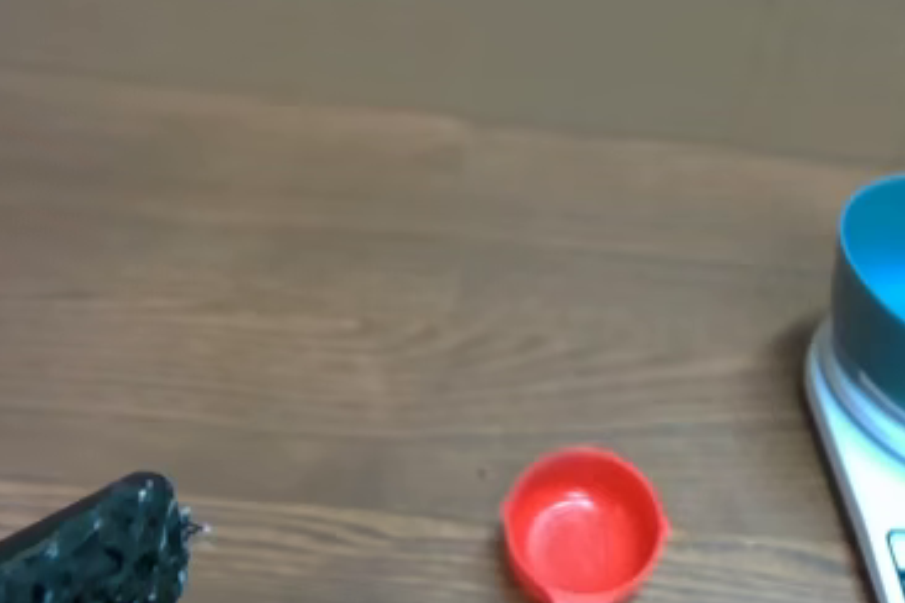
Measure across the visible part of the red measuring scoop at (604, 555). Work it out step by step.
Actual size: about 6.0 cm
Edge pixels: (523, 583), (666, 534)
Size in pixels = sqrt((666 - 523)^2 + (583 - 534)^2) = 151 px
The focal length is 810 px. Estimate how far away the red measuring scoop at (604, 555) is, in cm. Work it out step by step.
Depth = focal length * actual size / size in pixels = 810 * 6.0 / 151 = 32.2 cm
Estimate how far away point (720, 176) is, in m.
0.624
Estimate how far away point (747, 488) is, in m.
0.386
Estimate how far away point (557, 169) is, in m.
0.604
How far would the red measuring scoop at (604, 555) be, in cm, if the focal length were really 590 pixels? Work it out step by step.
Depth = focal length * actual size / size in pixels = 590 * 6.0 / 151 = 23.4 cm
